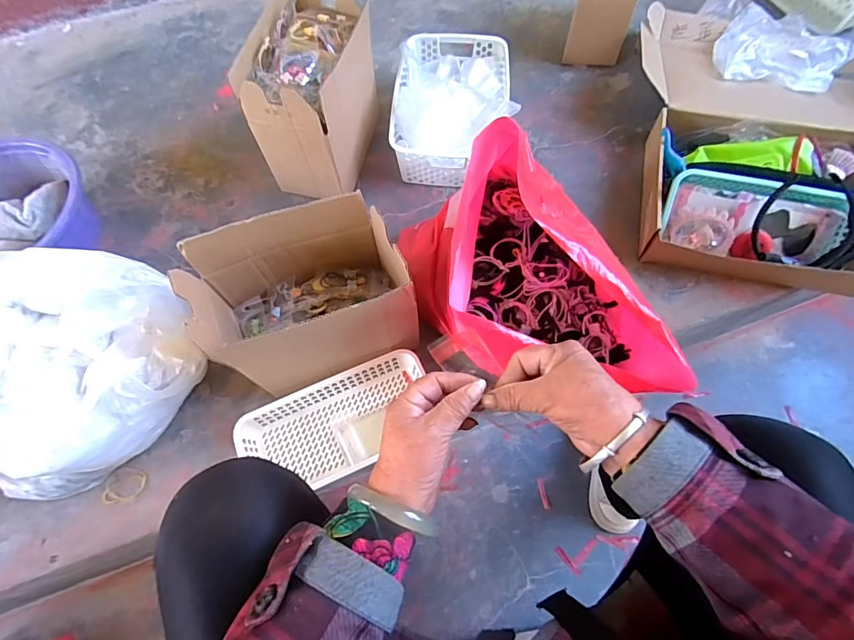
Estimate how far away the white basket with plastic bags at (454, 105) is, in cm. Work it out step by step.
Edges: (453, 32), (453, 187)
True size ≈ 27.7 cm
Size in pixels = 187 − 32 = 155 px
Focal length ≈ 450 px
Depth = focal length × true size ÷ size in pixels = 450 × 27.7 ÷ 155 = 80.4 cm
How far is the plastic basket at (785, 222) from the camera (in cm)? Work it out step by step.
Edges: (665, 204), (853, 226)
True size ≈ 28.9 cm
Size in pixels = √((853 − 665)² + (226 − 204)²) = 189 px
Depth = focal length × true size ÷ size in pixels = 450 × 28.9 ÷ 189 = 68.8 cm
